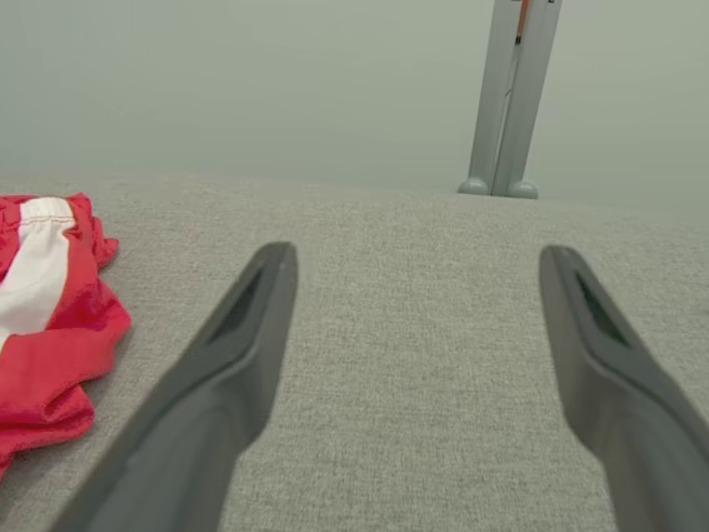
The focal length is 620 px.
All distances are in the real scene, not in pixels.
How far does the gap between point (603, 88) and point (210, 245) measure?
1.828ft

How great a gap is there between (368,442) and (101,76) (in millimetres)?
631

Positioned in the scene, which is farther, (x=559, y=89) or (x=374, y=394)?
(x=559, y=89)

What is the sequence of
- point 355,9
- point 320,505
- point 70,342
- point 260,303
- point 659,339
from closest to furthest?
1. point 260,303
2. point 320,505
3. point 70,342
4. point 659,339
5. point 355,9

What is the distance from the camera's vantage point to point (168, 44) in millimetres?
699

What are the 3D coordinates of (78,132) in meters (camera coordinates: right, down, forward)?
(-0.336, -0.164, 0.759)

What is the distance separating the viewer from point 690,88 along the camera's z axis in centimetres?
70.5

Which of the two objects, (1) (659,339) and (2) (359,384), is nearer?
(2) (359,384)

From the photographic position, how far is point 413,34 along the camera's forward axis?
0.68 meters

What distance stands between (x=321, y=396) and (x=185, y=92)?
0.56 metres

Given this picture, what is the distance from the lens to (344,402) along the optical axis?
0.26 metres

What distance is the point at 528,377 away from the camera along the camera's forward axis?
279 mm

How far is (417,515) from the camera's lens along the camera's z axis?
0.22 m

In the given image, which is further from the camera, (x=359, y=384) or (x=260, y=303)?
(x=359, y=384)

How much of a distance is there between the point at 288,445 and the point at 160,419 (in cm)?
18.0

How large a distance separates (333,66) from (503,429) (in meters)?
0.55

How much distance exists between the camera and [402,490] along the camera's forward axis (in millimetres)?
231

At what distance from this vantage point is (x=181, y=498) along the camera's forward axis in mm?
69

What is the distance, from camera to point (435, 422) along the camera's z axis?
256mm

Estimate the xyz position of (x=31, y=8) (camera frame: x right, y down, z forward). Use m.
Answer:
(-0.356, -0.285, 0.679)

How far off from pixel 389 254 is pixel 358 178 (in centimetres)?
43.5

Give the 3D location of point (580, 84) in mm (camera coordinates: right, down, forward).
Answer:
(274, -220, 712)

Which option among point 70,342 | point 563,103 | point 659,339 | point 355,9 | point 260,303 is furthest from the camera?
point 563,103
